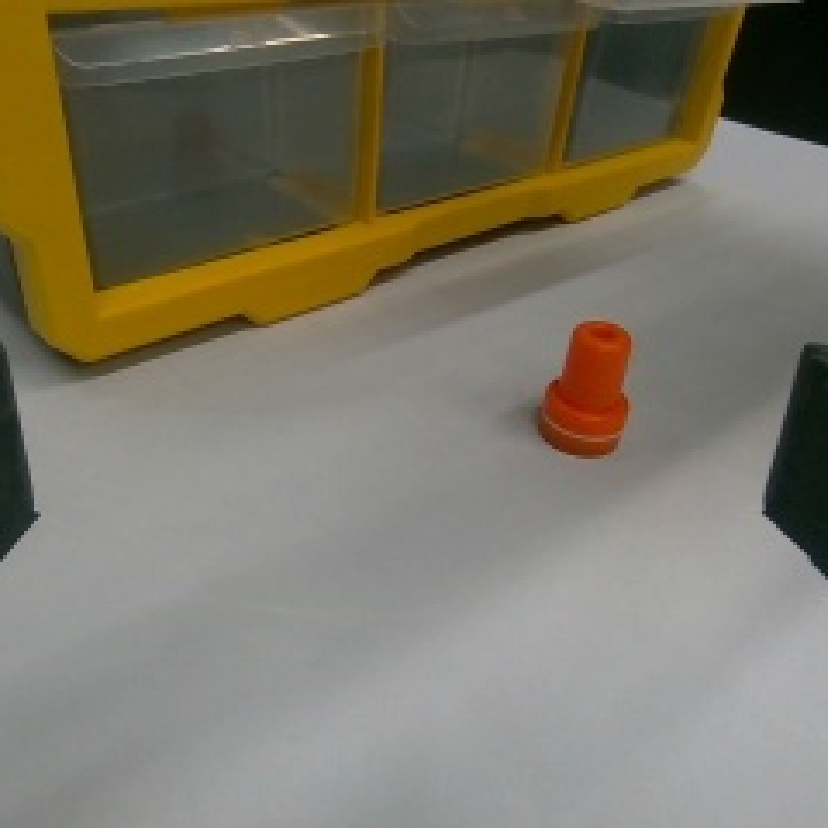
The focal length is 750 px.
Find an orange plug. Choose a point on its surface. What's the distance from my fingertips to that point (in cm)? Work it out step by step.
Where the fingertips would meet: pixel (396, 382), depth ≈ 10.8 cm
Orange plug: pixel (584, 395), depth ≈ 22.7 cm
Ahead = object depth − fingertip depth = 22.7 − 10.8 = 11.9 cm
Right of the fingertips ≈ 6.2 cm
Down from the fingertips ≈ -0.1 cm
Total distance = √(ahead² + right² + down²) = √(11.9² + 6.2² + (-0.1)²) = 13.4 cm
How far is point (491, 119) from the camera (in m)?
0.33
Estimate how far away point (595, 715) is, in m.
0.16
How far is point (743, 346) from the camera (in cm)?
29.9
